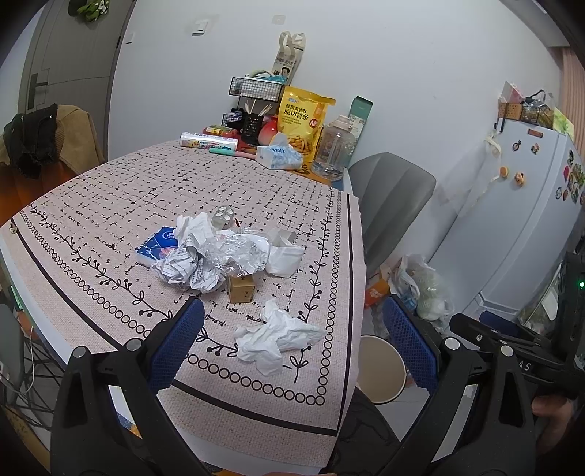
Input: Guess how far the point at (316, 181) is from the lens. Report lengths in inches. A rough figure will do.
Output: 28 inches
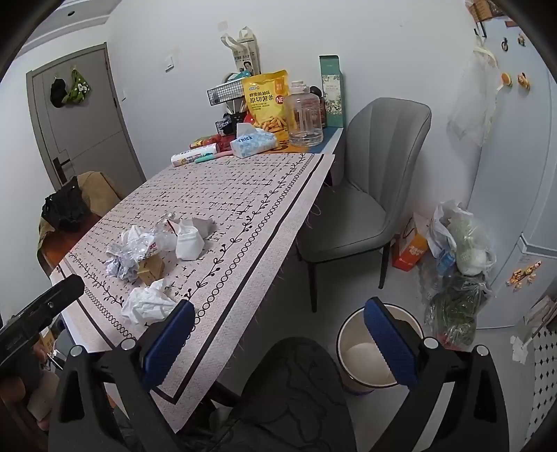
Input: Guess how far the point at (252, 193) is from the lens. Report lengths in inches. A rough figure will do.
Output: 18 inches
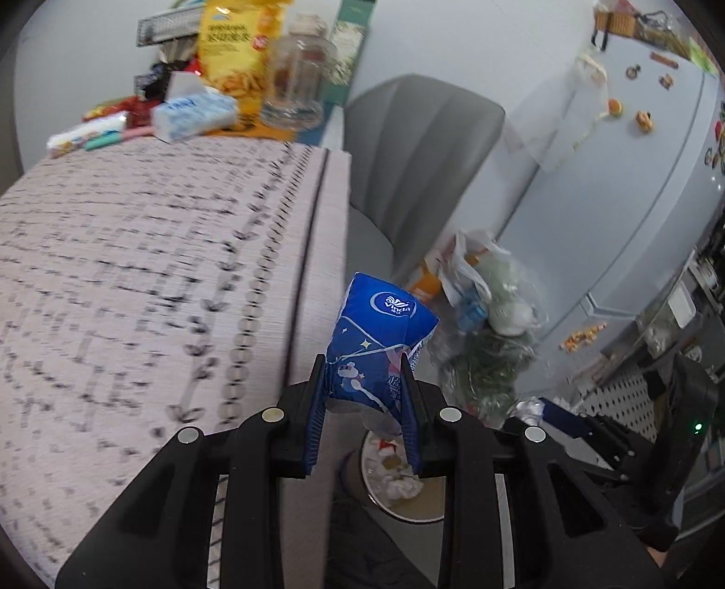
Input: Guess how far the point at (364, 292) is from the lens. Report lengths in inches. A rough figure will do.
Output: 5 inches
